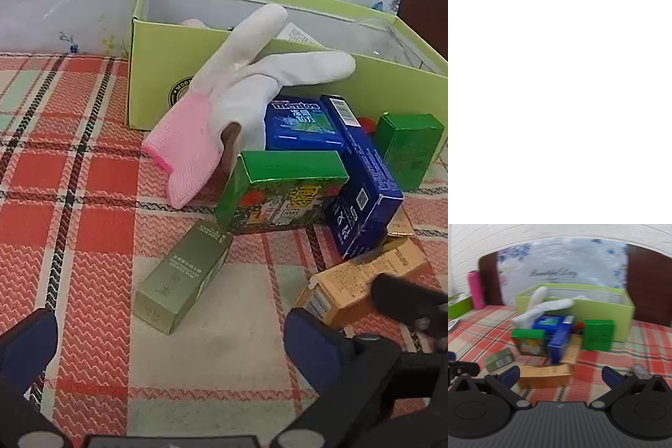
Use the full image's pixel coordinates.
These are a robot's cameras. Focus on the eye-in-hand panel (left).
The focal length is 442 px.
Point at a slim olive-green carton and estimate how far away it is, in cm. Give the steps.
Location: (179, 280)
Opposite edges: (163, 259), (204, 288)
Span in pixels = √((204 - 163)² + (288 - 259)²) = 50 px
True span ≈ 2.5 cm
Distance from the camera = focal length · true span / span in pixels = 442 · 2.5 / 50 = 22.1 cm
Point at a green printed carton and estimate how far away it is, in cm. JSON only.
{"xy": [279, 192], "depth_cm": 23.0}
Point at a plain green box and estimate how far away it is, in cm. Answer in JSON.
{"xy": [406, 149], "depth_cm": 29.0}
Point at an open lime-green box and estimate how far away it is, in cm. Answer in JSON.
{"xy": [383, 84], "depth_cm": 29.3}
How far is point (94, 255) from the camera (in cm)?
24.1
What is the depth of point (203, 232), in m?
0.23
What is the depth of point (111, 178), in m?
0.29
